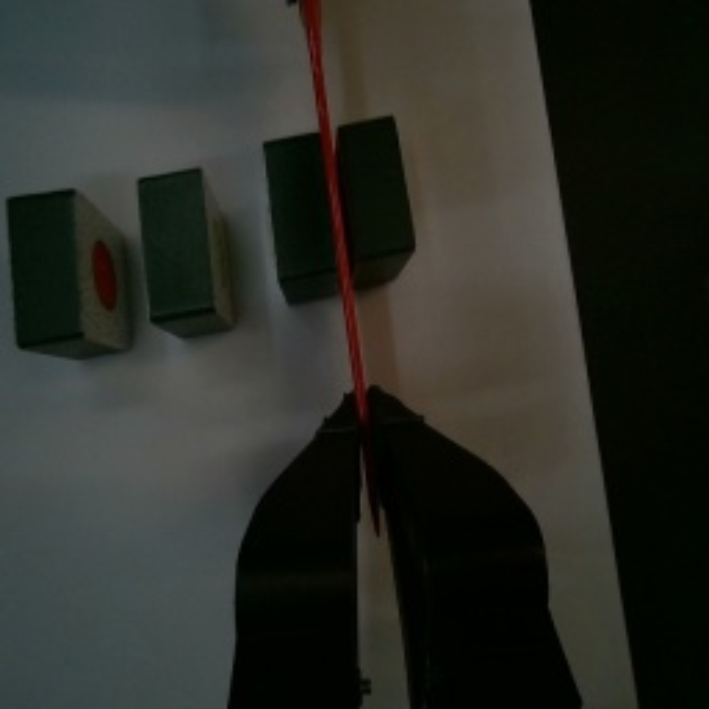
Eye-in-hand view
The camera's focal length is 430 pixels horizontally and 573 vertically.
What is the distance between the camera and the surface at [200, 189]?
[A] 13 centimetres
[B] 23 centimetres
[A]
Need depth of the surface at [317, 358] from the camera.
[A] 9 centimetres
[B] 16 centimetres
[B]
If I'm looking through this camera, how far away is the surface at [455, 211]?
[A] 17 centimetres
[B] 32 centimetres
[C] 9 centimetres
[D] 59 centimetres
[A]
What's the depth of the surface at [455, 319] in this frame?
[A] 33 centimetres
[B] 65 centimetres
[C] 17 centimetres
[C]
